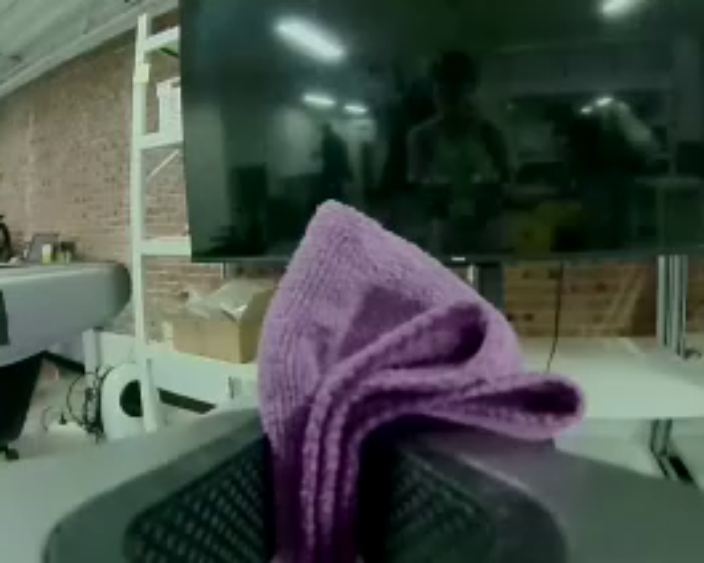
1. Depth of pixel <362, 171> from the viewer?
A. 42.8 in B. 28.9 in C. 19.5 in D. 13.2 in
B.
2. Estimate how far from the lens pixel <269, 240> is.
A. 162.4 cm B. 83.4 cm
B.
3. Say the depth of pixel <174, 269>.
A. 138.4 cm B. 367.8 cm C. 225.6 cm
C.
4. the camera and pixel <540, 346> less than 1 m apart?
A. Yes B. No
B.
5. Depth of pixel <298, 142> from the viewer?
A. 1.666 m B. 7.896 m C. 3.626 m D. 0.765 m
D.
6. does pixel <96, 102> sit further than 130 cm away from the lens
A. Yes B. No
A.
